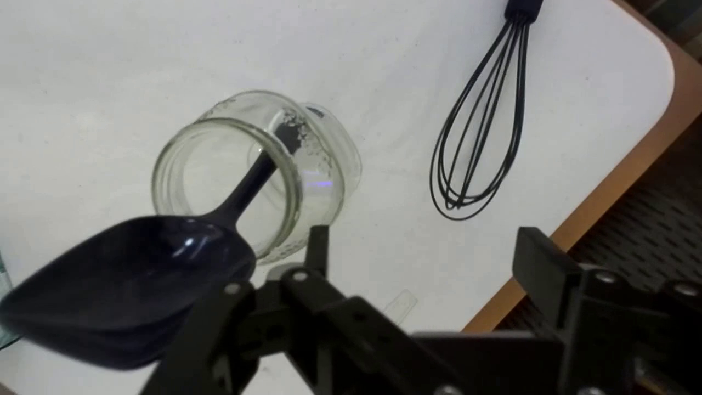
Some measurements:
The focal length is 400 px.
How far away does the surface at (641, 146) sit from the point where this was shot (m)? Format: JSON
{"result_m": 0.341}

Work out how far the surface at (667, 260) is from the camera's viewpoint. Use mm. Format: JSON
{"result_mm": 372}

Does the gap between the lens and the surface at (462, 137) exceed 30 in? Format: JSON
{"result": false}

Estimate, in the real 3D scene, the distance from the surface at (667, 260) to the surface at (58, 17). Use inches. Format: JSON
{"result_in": 23.0}

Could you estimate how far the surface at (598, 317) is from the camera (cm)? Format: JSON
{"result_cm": 9.3}

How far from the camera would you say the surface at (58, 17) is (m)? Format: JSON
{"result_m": 0.345}

